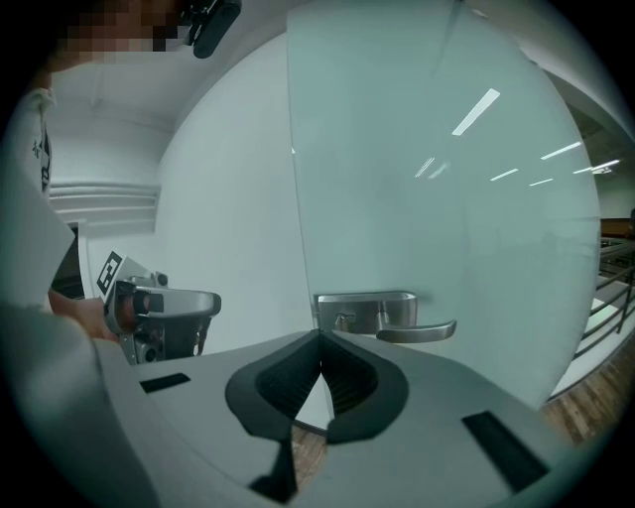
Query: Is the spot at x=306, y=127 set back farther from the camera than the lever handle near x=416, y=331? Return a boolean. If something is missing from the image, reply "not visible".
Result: true
